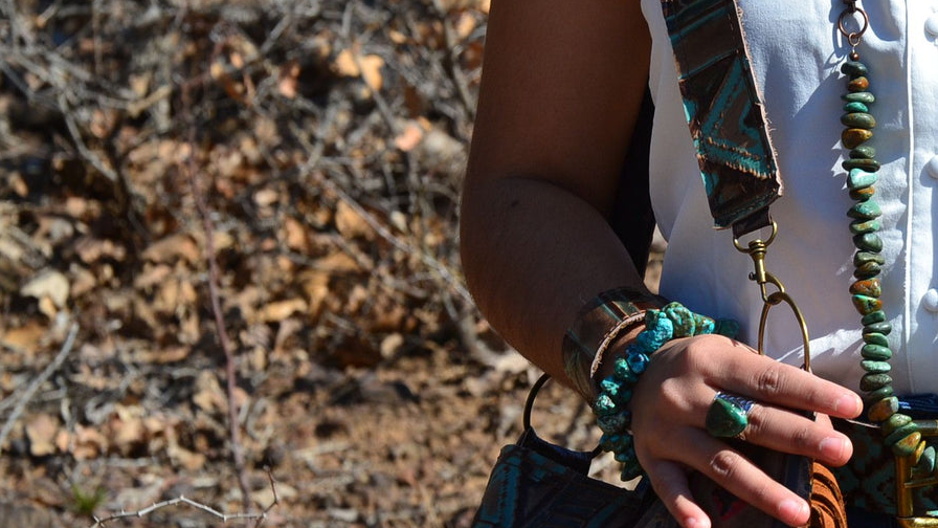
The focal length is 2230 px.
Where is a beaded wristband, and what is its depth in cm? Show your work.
Location: (635, 368)
Edge pixels: (600, 445), (684, 306)
Span in the image = sqrt((684 - 600)^2 + (445 - 306)^2) = 162 px
Physical span ≈ 7.3 cm
Distance = focal length * physical span / span in the image = 2230 * 7.3 / 162 = 100.5 cm
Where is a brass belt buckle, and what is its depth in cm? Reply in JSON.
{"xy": [921, 482], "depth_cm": 98.3}
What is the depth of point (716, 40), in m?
1.00
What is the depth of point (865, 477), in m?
0.99
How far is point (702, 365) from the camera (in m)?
0.96
